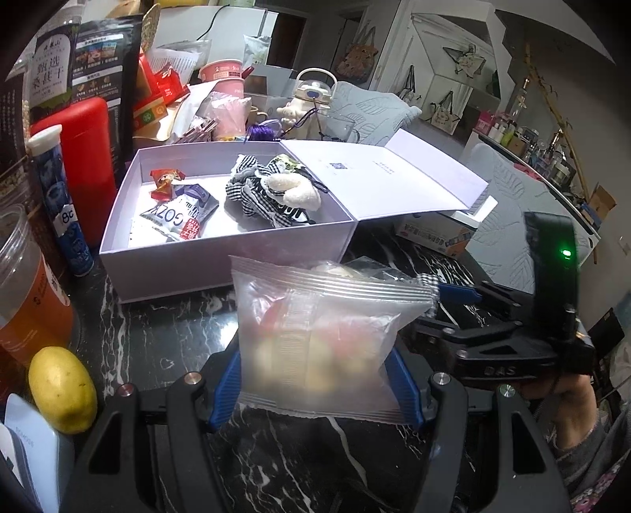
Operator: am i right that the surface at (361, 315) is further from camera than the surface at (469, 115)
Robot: nope
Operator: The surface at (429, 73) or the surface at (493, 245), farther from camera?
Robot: surface at (429, 73)
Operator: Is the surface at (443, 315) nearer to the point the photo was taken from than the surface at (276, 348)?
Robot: nope
